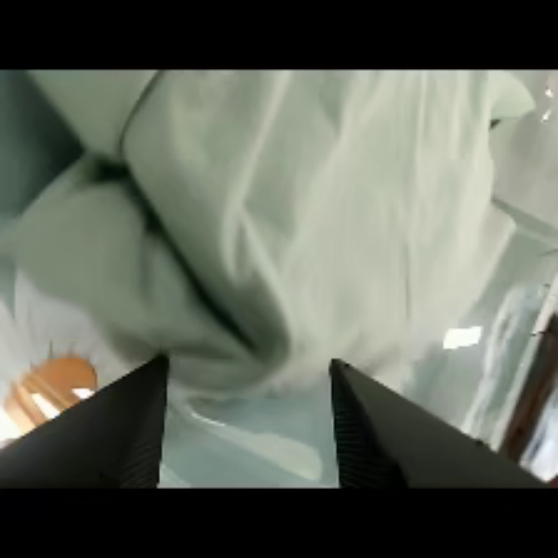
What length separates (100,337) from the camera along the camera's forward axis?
0.220 metres

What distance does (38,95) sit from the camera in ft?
0.563

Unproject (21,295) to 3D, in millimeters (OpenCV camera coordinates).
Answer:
(-76, 2, 190)

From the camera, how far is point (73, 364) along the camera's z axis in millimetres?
215

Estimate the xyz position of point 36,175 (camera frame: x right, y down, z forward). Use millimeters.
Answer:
(-68, -34, 181)

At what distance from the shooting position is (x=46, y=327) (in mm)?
201

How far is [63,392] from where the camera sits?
8.48 inches

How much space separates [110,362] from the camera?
22.8 cm

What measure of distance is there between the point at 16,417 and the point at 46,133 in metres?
0.095

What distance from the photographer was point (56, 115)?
177 mm

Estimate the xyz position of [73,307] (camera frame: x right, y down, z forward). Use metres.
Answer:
(-0.064, 0.007, 0.206)

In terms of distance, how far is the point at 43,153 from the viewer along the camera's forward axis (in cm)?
17.9

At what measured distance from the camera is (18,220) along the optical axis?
18.1cm
